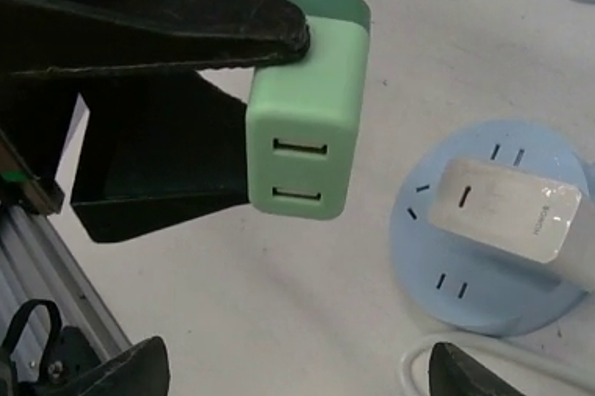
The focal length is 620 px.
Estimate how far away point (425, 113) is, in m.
0.35
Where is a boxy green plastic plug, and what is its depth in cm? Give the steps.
Pixel: (310, 100)
Edges: (250, 96), (360, 110)
Apparent size = sqrt((360 - 250)**2 + (110 - 96)**2) = 111 px
Real size ~ 2.5 cm
Depth = focal length * real size / apparent size = 620 * 2.5 / 111 = 14.0 cm
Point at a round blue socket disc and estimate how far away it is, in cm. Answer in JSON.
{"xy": [479, 296], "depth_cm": 27.8}
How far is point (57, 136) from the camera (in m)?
0.18
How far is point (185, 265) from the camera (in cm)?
46.8
